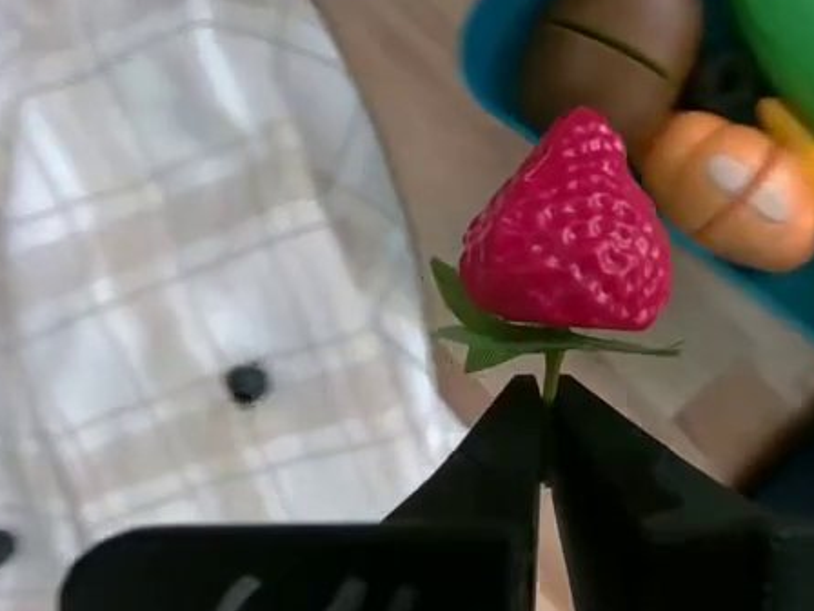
**Question:** Ignore everything else; how wide is the red strawberry at (564, 255)? No need to be exact.
**Answer:** around 31 millimeters

**Question:** What's the camera depth reading for the red strawberry at (564, 255)? No need to be exact.
**Answer:** around 85 millimeters

